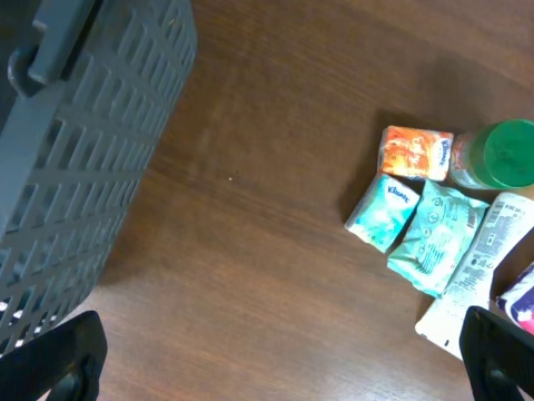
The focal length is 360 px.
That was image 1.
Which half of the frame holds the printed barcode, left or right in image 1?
Right.
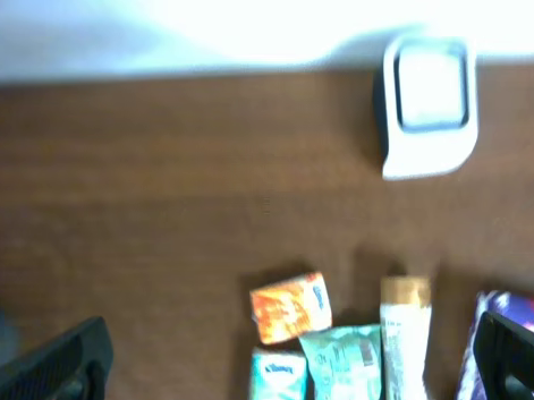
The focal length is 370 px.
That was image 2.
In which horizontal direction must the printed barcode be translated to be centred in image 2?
Left.
